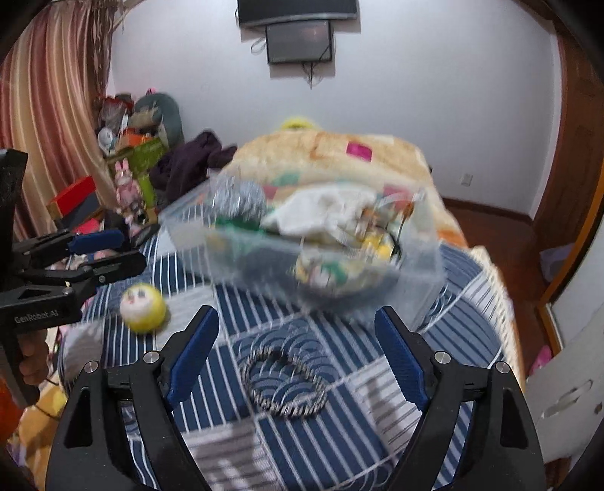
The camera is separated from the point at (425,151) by 131.4 centimeters.
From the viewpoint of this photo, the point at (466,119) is 106.7 centimeters away.
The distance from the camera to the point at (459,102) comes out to 100.8 centimeters.
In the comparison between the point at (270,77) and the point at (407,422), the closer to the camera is the point at (407,422).
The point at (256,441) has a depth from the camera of 12.0 centimeters.
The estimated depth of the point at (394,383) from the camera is 14.6 centimeters.
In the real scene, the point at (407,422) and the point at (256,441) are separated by 10.8 centimeters, point to point.
